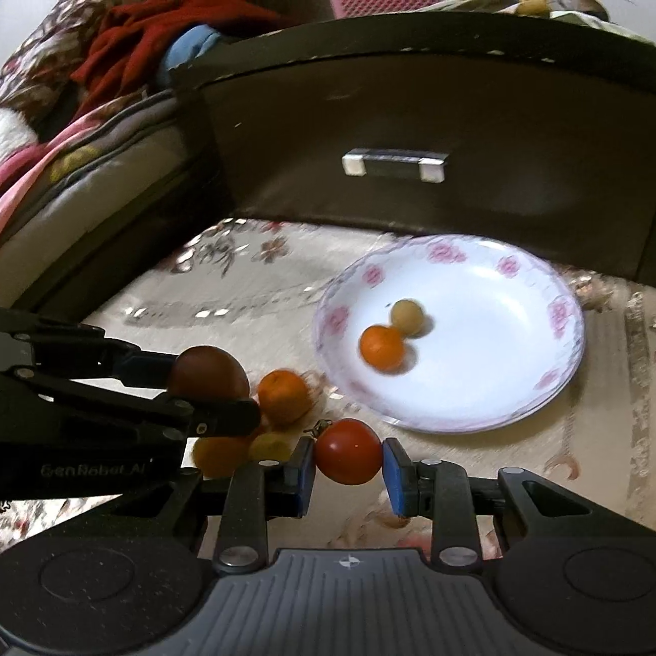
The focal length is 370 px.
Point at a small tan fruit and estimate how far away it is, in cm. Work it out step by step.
Pixel: (406, 316)
Opposite edges: (394, 305), (422, 328)
Span in pixels = sqrt((422 - 394)^2 + (328 - 305)^2) = 36 px
Actual span ≈ 2.5 cm
Depth = focal length * actual span / span in pixels = 370 * 2.5 / 36 = 25.7 cm
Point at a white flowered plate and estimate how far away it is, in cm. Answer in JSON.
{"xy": [500, 282], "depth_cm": 27.6}
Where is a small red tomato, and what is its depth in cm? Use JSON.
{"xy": [347, 450], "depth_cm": 13.2}
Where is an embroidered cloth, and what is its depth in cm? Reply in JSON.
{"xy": [652, 403], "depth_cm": 19.3}
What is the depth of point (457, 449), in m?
0.210
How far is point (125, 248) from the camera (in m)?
0.376
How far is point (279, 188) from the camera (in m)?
0.380
